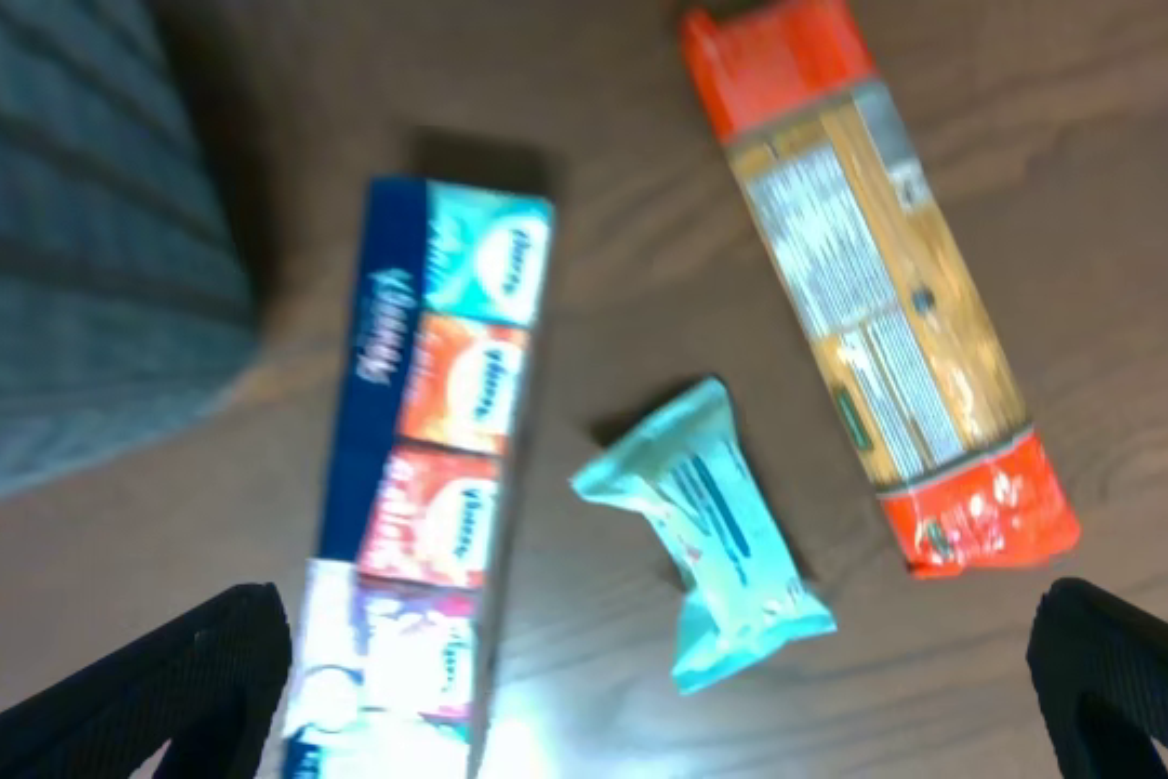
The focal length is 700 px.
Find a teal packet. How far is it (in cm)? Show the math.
Pixel: (701, 531)
Edges: (641, 420), (755, 663)
Size in the image = sqrt((755 - 641)^2 + (663 - 420)^2) = 268 px
Physical size: about 12.1 cm
Depth = focal length * physical size / size in the image = 700 * 12.1 / 268 = 31.6 cm
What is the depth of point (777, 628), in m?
0.313
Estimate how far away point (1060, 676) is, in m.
0.088
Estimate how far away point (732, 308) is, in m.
0.351
